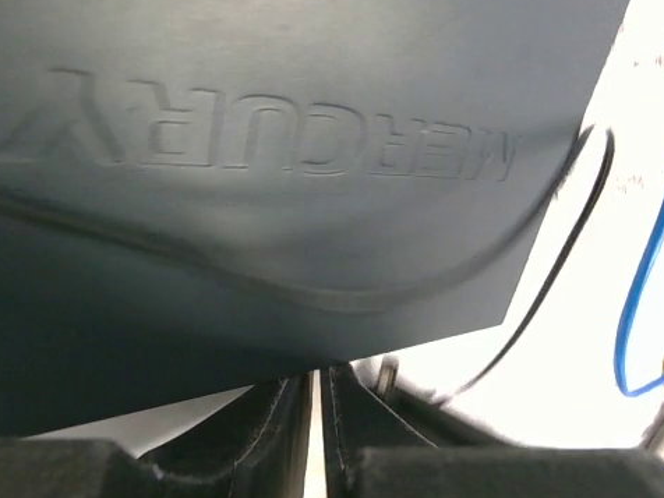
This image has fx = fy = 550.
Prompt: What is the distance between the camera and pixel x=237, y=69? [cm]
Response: That's 8.3 cm.

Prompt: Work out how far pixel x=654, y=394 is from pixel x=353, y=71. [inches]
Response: Somewhere around 17.3 in.

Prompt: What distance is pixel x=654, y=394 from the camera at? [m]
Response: It's roughly 0.423 m from the lens.

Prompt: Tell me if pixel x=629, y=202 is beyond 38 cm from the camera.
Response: No.

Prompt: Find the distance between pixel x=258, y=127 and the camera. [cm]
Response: Its depth is about 8.9 cm.

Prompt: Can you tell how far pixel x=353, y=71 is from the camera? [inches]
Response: 3.7 in.

